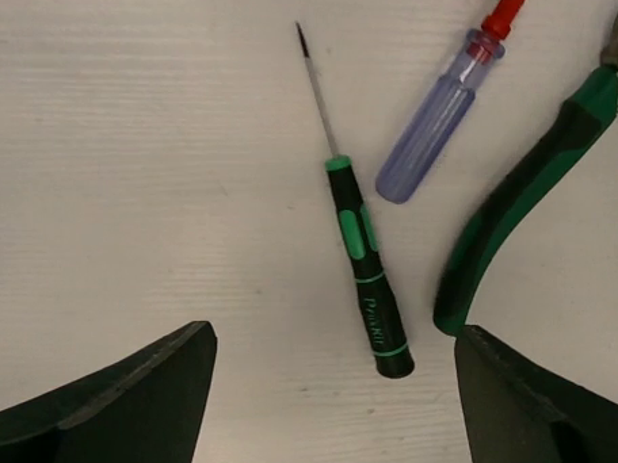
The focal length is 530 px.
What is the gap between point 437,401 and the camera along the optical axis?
249 millimetres

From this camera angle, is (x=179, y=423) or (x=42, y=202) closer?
(x=179, y=423)

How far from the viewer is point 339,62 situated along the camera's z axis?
0.649ft

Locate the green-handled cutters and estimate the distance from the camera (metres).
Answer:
[534,173], 0.203 metres

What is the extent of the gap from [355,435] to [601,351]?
12.9cm

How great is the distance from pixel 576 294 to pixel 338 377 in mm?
118

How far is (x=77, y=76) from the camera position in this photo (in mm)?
193

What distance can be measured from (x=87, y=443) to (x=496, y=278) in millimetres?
191

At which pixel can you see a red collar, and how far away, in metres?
(504, 15), 0.187 metres

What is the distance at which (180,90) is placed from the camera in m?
0.20

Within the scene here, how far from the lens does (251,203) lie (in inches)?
8.33

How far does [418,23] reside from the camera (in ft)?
0.64

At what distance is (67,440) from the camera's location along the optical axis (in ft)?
0.25

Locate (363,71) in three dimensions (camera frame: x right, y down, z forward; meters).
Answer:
(0.021, -0.059, 0.199)

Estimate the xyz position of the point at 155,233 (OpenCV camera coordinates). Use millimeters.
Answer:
(-59, 1, 212)

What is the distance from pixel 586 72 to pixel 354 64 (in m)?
0.09

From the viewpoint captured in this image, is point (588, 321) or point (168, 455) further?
point (588, 321)

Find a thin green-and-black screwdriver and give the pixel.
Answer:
(365, 267)

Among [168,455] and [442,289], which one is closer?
[168,455]

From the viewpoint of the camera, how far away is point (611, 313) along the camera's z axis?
9.51 inches
